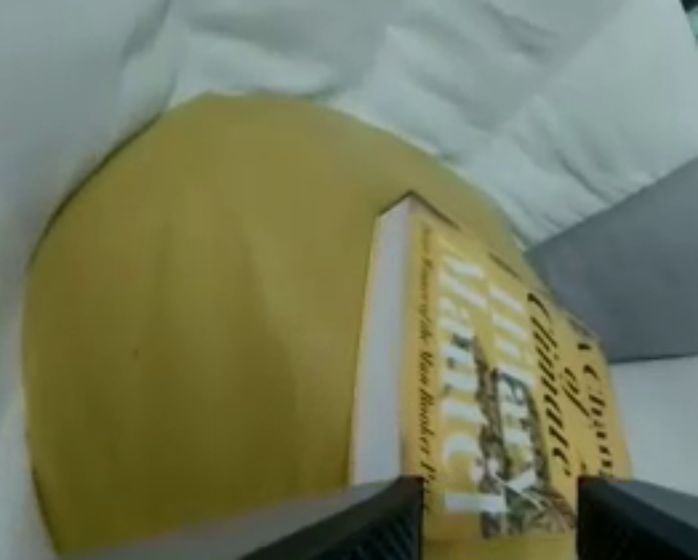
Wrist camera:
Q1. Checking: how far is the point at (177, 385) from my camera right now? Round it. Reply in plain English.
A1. Roughly 14 cm.

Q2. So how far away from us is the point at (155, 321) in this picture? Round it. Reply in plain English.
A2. 14 cm, roughly.

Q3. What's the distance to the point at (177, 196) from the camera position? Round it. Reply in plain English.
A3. The depth is 17 cm.

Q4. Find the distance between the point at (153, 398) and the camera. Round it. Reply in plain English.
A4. Around 13 cm.

